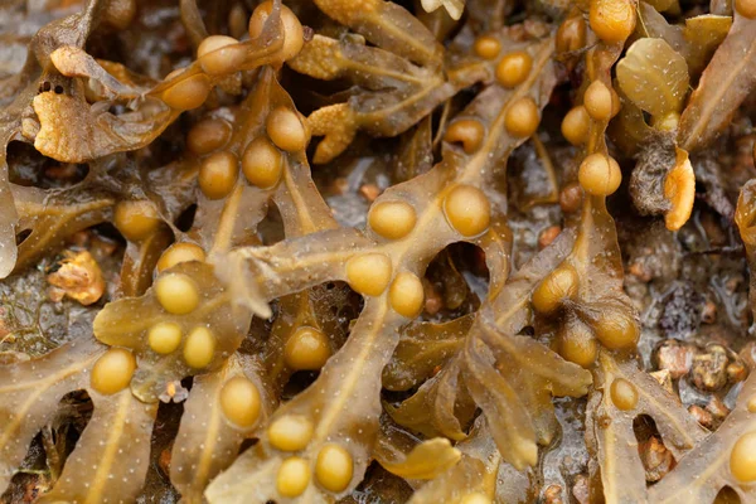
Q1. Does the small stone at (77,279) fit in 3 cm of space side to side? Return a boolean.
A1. True

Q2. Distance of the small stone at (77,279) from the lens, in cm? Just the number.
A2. 33.0

